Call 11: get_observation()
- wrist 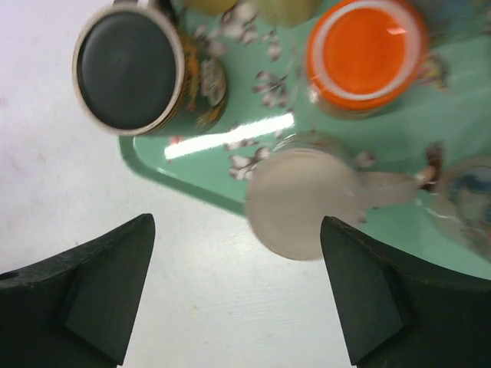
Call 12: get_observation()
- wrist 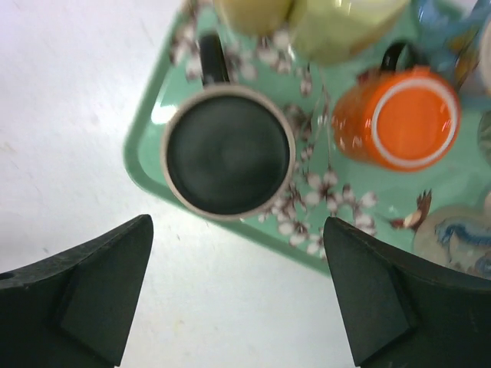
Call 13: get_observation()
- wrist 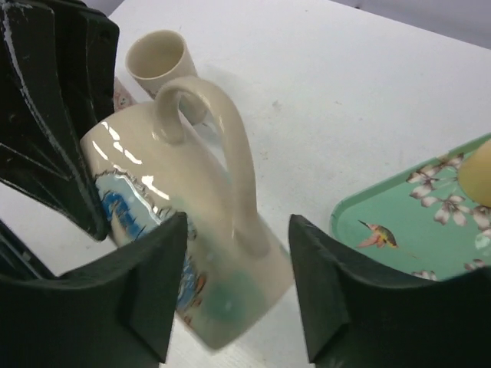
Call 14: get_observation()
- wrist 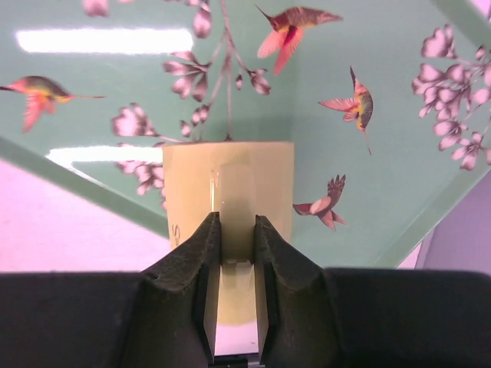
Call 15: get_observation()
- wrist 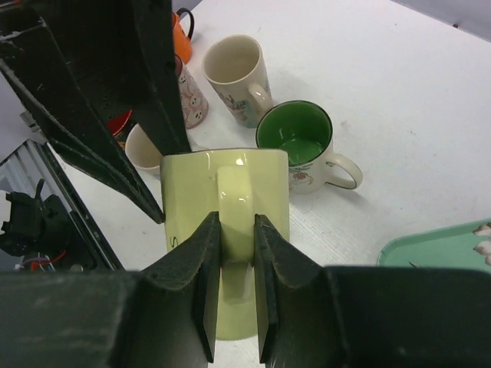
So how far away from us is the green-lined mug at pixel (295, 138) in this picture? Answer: 50.3 cm
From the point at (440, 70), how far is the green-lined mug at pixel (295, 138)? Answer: 26.2 cm
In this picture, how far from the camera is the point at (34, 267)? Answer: 56.7 cm
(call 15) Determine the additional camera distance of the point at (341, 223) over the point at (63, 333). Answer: 41.8 cm
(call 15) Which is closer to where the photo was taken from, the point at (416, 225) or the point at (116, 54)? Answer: The point at (116, 54)
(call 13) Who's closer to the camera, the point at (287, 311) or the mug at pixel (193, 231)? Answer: The mug at pixel (193, 231)
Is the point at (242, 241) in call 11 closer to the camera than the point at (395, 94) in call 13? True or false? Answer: True
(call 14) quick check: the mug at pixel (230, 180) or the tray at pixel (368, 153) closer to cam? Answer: The mug
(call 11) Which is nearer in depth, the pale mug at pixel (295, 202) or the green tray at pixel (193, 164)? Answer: The pale mug
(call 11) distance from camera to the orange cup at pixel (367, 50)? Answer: 21.7 cm
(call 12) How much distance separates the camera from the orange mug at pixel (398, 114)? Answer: 24.2 cm
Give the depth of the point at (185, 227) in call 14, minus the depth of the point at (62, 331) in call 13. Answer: 13.0 cm
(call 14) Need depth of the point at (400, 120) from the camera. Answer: 28.0 cm
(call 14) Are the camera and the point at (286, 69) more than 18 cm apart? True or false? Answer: True
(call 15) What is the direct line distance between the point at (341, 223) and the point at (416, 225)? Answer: 10.1 cm
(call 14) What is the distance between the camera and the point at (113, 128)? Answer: 25.7 cm
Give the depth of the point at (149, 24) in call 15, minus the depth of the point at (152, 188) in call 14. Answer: -14.0 cm
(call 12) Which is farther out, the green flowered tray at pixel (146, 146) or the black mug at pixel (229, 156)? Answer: The green flowered tray
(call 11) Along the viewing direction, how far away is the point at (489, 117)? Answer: 27.6 cm
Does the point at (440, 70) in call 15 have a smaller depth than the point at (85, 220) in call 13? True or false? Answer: False
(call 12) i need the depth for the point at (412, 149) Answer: 24.8 cm
